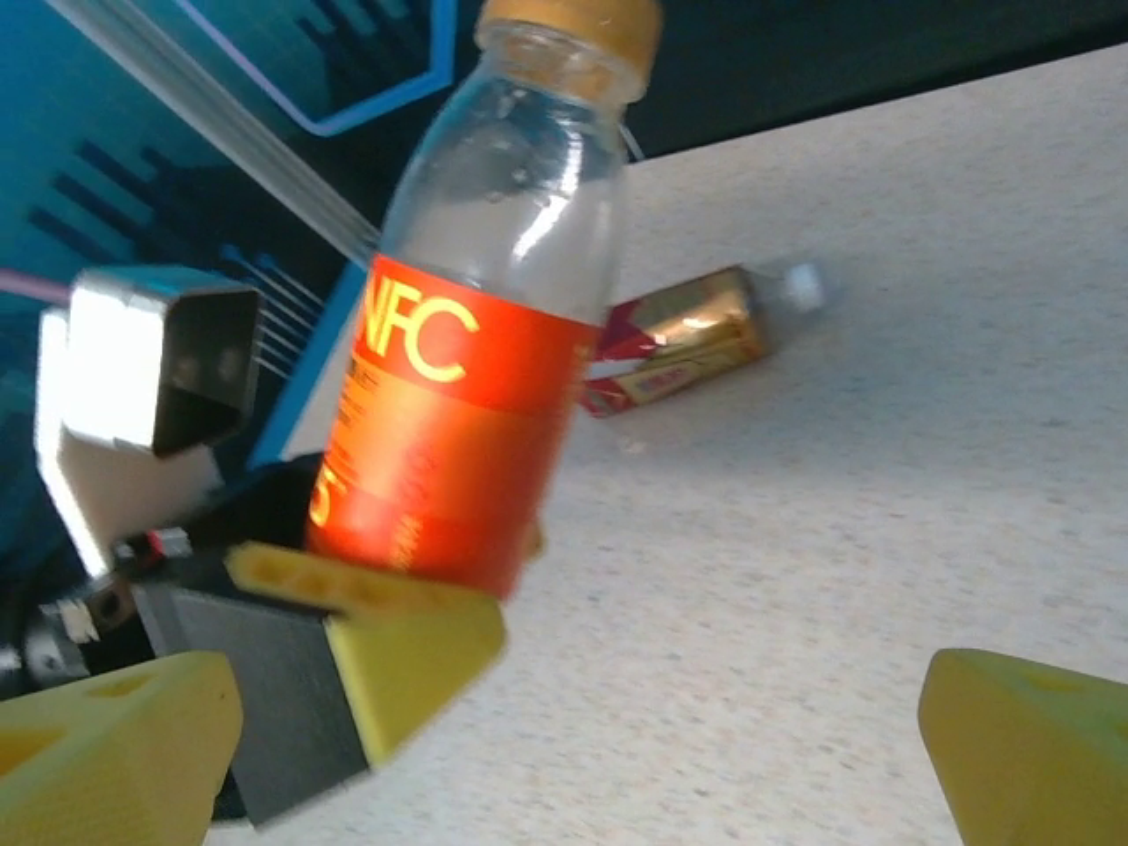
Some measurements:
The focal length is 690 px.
<question>Is the width of the orange-red label over 3 cm?
A) No
B) Yes</question>
<answer>B</answer>
<question>How must the bottle at (496, 268) translate in the camera frame (left/right, up/down, forward/back) to arrive where the orange-red label at (464, 378) is?
A) left: 0.7 cm, down: 2.4 cm and forward: 0.1 cm
B) left: 0.7 cm, up: 2.4 cm and forward: 0.1 cm</question>
<answer>A</answer>
